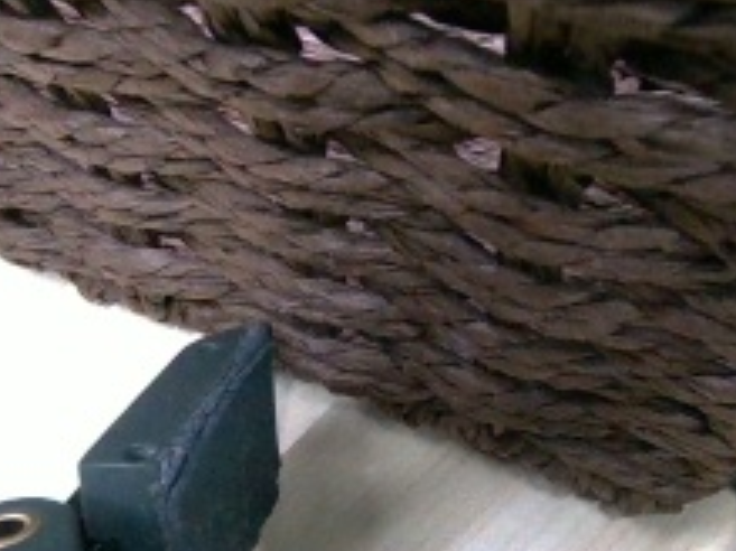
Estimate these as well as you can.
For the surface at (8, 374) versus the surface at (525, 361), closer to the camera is the surface at (525, 361).
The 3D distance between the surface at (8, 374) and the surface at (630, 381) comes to 10 cm.
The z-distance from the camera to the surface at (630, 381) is 7 cm.
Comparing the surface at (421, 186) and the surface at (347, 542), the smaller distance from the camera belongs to the surface at (421, 186).
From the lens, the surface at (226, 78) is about 6 cm away.
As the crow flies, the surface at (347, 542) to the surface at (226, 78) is 7 cm.
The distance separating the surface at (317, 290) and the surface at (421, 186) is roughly 2 cm.
